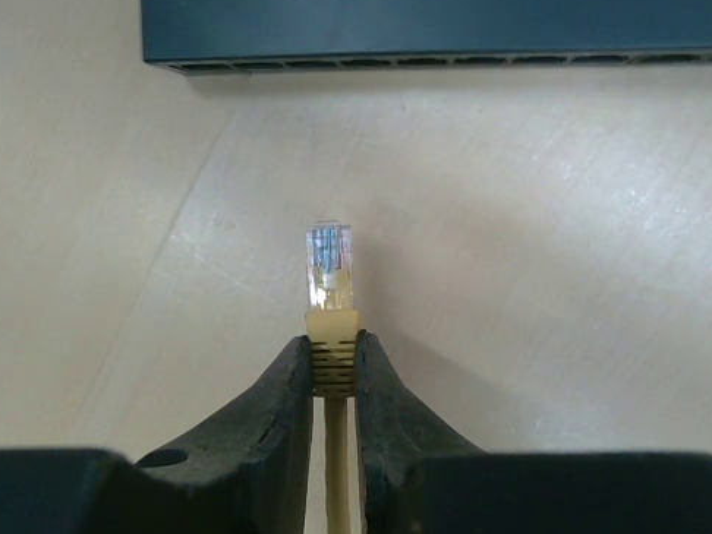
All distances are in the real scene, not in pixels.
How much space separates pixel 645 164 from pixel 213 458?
5.39 inches

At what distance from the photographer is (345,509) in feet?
0.472

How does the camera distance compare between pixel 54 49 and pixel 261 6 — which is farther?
pixel 54 49

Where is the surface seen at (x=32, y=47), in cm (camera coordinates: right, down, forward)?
(-9.7, -6.6, 17.3)

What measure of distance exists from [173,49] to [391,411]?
4.14 inches

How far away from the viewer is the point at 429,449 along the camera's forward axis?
3.05 inches

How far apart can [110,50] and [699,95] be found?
165mm

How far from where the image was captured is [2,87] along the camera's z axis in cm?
17.7

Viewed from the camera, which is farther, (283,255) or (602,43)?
(283,255)

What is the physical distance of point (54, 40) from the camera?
17.2 centimetres

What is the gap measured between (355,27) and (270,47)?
21 millimetres

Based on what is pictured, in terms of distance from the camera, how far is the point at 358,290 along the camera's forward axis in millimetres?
172

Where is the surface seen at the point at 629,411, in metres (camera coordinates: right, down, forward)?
(0.080, 0.042, 0.168)

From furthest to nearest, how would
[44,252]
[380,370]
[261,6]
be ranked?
[44,252] → [261,6] → [380,370]

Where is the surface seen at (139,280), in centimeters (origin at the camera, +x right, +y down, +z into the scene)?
(-6.8, 0.4, 18.1)

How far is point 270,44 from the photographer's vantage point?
0.459 feet

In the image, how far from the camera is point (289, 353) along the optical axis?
12.9 centimetres

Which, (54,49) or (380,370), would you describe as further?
(54,49)

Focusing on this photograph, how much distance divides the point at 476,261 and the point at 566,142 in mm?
40

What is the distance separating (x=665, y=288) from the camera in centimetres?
16.0

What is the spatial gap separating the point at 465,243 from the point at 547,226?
23 mm

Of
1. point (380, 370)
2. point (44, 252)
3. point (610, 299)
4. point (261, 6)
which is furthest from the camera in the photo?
point (44, 252)

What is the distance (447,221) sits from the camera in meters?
0.166
